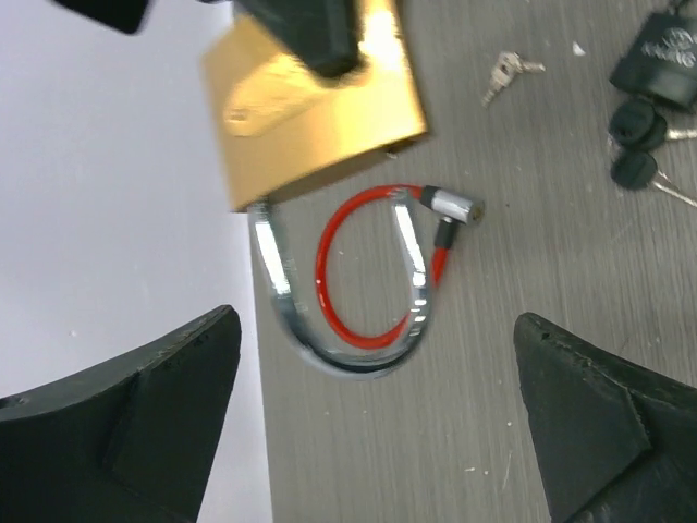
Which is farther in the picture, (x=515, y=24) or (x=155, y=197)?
(x=155, y=197)

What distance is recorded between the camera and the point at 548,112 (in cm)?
36.5

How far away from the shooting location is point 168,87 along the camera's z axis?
698mm

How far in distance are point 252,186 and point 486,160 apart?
31.9 centimetres

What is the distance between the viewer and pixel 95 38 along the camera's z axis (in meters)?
0.644

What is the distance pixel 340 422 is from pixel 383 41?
1.704 ft

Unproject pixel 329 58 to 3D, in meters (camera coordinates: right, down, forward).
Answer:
(-0.004, -0.048, 0.111)

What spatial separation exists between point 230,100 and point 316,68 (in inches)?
1.37

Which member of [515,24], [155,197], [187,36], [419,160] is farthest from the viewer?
[187,36]

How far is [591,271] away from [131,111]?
61.2 centimetres

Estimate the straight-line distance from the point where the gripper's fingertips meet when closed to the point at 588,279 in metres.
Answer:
0.261

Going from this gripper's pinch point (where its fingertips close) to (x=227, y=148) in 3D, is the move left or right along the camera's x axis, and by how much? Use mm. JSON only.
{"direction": "left", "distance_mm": 44}

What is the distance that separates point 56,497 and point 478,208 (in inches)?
15.02

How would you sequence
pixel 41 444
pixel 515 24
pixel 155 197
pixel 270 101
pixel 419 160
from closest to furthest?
1. pixel 41 444
2. pixel 270 101
3. pixel 515 24
4. pixel 419 160
5. pixel 155 197

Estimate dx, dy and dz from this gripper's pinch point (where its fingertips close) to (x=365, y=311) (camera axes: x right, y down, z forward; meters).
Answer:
(0.012, 0.037, 0.383)

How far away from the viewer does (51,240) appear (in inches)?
23.03

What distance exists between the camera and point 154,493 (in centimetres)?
9.7

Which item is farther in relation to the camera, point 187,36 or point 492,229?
point 187,36

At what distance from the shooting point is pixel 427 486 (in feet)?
1.537

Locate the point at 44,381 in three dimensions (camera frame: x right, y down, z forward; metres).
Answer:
(-0.349, 0.139, 0.563)

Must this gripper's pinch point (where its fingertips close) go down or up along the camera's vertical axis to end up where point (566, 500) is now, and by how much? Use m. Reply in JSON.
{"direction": "down", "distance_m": 0.036}

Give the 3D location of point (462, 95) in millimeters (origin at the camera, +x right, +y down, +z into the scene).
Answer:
(105, -153, 427)

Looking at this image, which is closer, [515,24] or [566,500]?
[566,500]

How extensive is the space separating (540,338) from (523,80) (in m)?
0.325

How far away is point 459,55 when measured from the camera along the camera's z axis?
0.429 m

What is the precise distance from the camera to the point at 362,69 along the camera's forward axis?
0.378 feet

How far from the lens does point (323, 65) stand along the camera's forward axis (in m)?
0.113
